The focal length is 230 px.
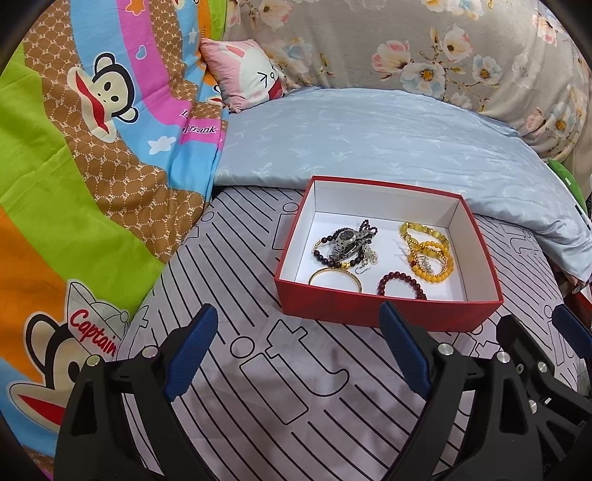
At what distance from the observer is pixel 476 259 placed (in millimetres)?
212

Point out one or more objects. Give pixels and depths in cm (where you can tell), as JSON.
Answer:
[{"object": "dark bead bracelet", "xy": [326, 255]}, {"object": "light blue quilt", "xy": [370, 147], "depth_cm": 43.8}, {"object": "red box", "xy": [351, 309], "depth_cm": 19.6}]

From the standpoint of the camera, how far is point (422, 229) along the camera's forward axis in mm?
304

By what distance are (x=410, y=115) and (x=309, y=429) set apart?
86.6cm

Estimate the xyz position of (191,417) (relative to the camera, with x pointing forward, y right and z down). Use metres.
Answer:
(0.155, -0.102, 0.174)

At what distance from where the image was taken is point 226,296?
0.255 m

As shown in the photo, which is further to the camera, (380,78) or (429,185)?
(380,78)

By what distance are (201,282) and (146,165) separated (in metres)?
0.263

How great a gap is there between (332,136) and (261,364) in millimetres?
476

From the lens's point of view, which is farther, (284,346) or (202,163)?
(202,163)

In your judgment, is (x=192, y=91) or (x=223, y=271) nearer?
(x=223, y=271)

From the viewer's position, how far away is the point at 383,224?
32.3 centimetres

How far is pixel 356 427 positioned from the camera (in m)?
0.147

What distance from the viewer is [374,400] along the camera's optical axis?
0.164 m

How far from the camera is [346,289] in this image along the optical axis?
0.826 feet

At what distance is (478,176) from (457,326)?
0.365 m

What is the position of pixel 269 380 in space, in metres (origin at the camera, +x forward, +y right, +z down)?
(0.186, -0.026, 0.134)

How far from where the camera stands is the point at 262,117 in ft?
2.065
